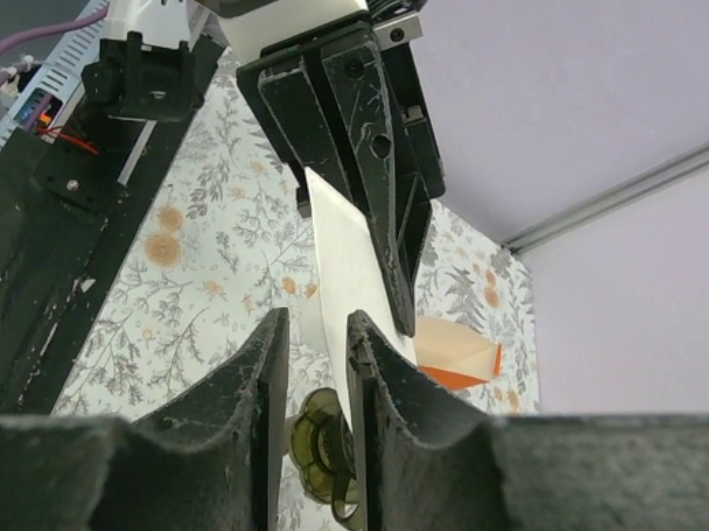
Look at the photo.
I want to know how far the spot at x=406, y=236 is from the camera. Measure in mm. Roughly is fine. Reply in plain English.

I'd say 264 millimeters.

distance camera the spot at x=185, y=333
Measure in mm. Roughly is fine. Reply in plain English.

That's 543 millimeters.

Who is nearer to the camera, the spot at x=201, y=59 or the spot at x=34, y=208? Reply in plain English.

The spot at x=34, y=208, it seems.

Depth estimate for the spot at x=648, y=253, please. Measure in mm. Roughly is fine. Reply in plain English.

895 millimeters, roughly.

